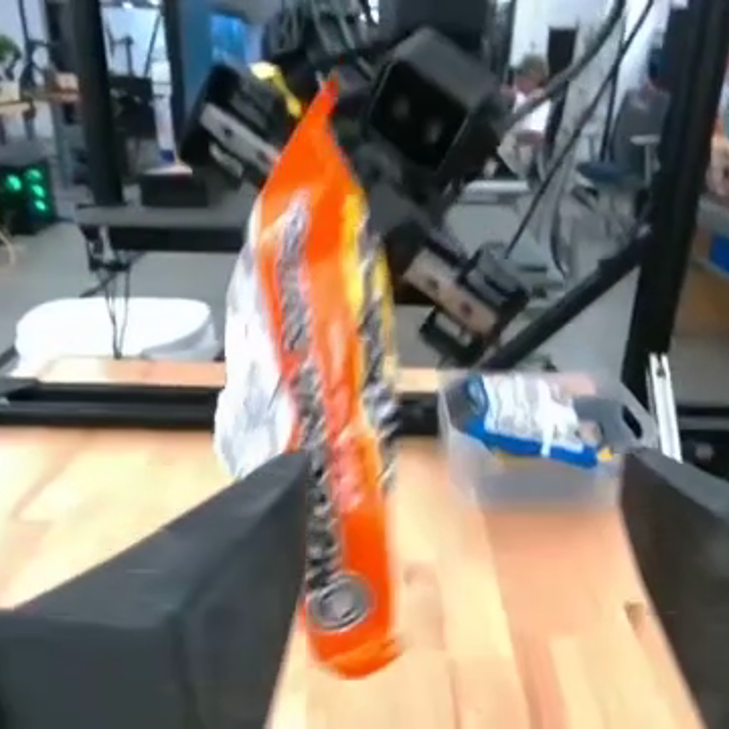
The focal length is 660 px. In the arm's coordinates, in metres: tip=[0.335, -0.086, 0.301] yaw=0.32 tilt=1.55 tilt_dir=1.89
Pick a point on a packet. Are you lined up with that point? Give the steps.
Packet: at (306, 397)
Spot straight below the gripper: below the image
Error right in the image: about -0.033 m
Error up in the image: about 0.043 m
Image right, in the arm's axes = (cos(yaw), sin(yaw)) = (cos(0.32), sin(0.32)) = (0.949, 0.315)
Image up, in the arm's axes = (-sin(yaw), cos(yaw)) = (-0.315, 0.949)
Move = error right * image right + error up * image up = -0.033 * (0.949, 0.315) + 0.043 * (-0.315, 0.949) = (-0.045, 0.030) m
New position = tip + move = (0.335, -0.086) + (-0.045, 0.030) = (0.290, -0.056) m
Length of the move = sqrt((-0.045)^2 + 0.030^2) = 0.054 m
Lined up (within 0.02 m)? 0.054 >= 0.02, so no
